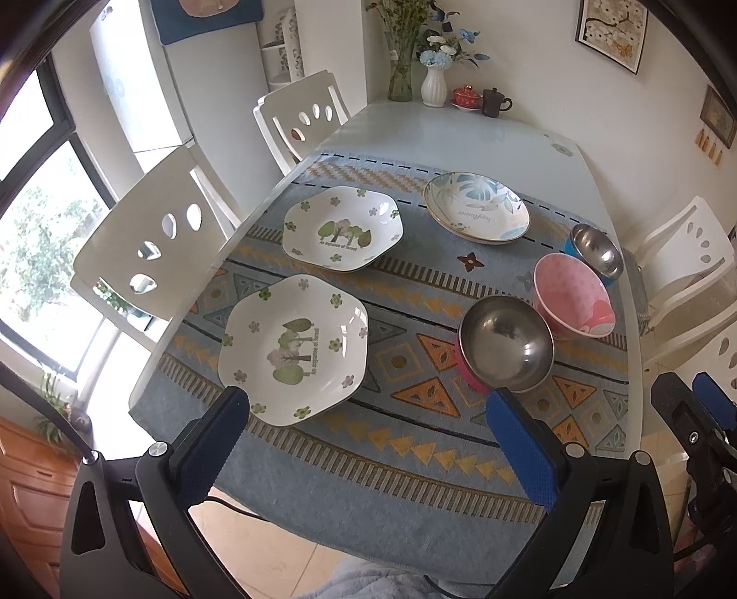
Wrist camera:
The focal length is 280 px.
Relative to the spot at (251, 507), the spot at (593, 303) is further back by 3.1 in.
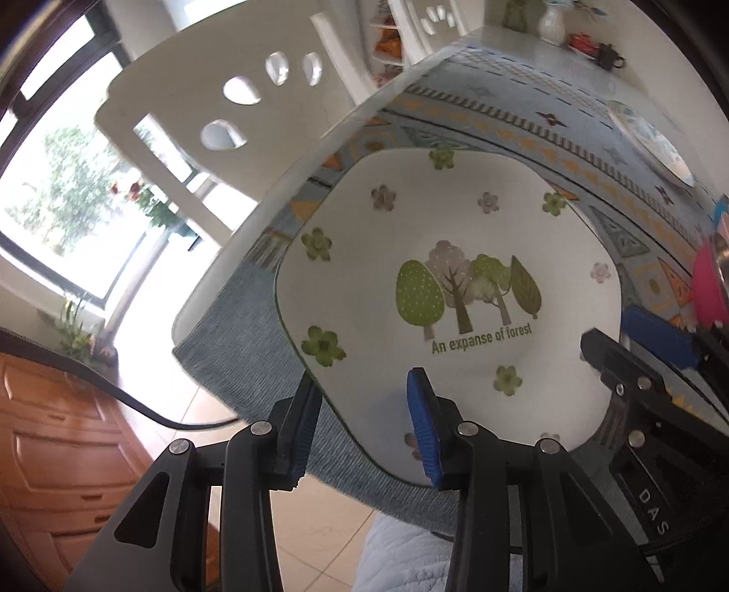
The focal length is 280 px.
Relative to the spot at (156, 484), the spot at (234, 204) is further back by 9.3 in.
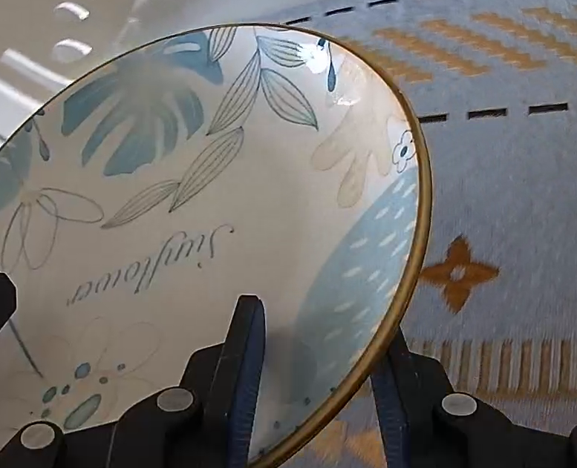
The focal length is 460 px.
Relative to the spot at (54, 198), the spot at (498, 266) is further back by 1.3 in.
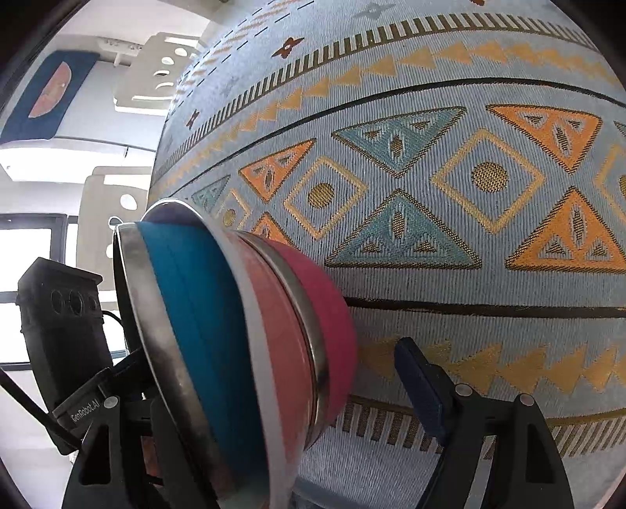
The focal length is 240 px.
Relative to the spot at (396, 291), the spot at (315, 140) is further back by 1.2 in.
